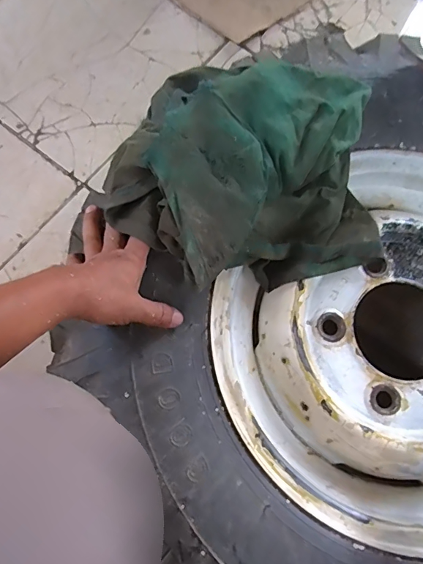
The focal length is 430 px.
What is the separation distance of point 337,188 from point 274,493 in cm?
33.8

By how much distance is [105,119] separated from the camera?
0.74 m

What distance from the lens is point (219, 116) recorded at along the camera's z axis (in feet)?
1.38

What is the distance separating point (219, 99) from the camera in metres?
0.43

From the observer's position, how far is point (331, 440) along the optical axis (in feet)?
1.49

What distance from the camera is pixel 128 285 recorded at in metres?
0.39

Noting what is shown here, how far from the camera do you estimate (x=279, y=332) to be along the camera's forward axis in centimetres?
48.0

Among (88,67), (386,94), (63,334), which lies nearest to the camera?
(63,334)

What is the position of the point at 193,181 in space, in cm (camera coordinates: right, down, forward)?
(-1.7, -9.8, 41.3)

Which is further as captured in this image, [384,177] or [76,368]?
[384,177]

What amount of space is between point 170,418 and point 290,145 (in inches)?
11.73

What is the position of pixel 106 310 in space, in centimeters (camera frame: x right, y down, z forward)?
(-9.2, 2.5, 37.3)

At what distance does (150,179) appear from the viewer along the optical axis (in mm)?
448

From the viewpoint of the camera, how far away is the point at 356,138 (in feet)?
1.52

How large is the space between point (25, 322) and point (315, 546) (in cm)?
32.2

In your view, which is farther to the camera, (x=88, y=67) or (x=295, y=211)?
(x=88, y=67)

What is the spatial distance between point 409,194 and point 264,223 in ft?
0.71

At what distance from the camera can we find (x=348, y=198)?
521 mm

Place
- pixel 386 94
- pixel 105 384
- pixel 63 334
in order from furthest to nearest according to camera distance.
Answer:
pixel 386 94, pixel 63 334, pixel 105 384

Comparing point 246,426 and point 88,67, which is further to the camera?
point 88,67

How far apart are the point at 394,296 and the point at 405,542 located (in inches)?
13.92

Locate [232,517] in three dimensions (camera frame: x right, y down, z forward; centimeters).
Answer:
(1.9, 20.9, 37.8)

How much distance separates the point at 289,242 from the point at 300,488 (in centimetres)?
26.4
